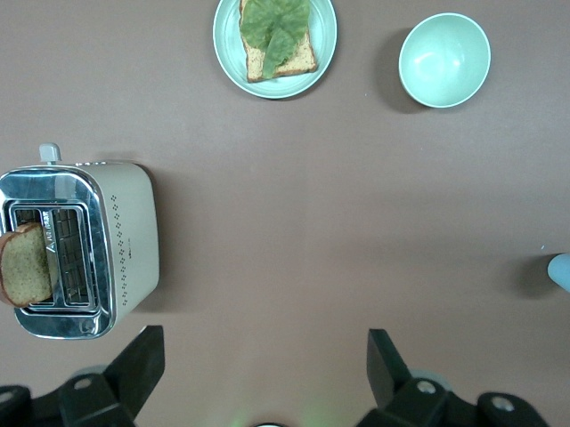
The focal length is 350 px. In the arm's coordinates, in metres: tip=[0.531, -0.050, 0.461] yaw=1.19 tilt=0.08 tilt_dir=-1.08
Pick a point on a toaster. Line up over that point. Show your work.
Toaster: at (92, 206)
Going straight down, the gripper lands at: (295, 213)
Gap right in the image ≈ -0.269 m
Gap up in the image ≈ 0.036 m
Image right, in the arm's axes = (cos(yaw), sin(yaw)) = (cos(1.19), sin(1.19)) = (0.372, 0.928)
Image up, in the arm's axes = (-sin(yaw), cos(yaw)) = (-0.928, 0.372)
Move = gap right × image right + gap up × image up = -0.269 × (0.372, 0.928) + 0.036 × (-0.928, 0.372) = (-0.133, -0.236) m
Target = tip + move = (0.531, -0.050) + (-0.133, -0.236) = (0.398, -0.286) m
Length of the move = √((-0.133)² + (-0.236)²) = 0.271 m
Lined up to begin with (within 0.02 m)? 0.271 ≥ 0.02, so no
